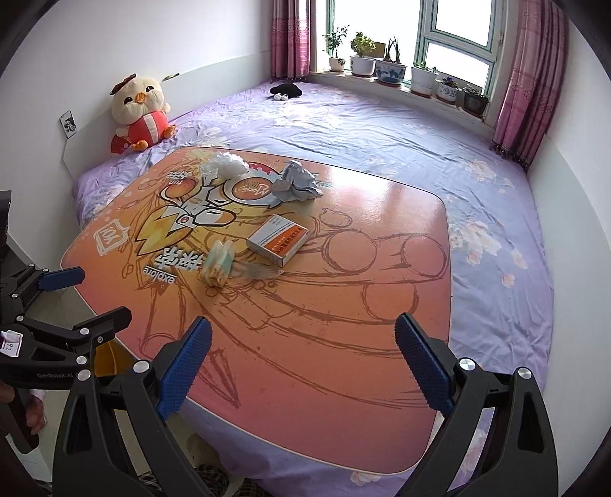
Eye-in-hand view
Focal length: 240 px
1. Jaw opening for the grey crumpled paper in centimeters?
approximately 5.2 cm
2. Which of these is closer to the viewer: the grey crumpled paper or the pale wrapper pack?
the pale wrapper pack
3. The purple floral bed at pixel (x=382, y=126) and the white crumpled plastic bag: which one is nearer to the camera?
the white crumpled plastic bag
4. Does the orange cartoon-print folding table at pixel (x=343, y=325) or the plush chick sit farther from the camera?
the plush chick
